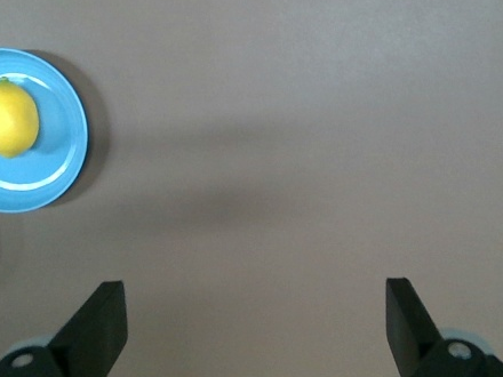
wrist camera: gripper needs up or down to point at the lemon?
up
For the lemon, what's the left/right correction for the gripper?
left: 29.5 centimetres
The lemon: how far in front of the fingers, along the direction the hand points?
32.8 centimetres
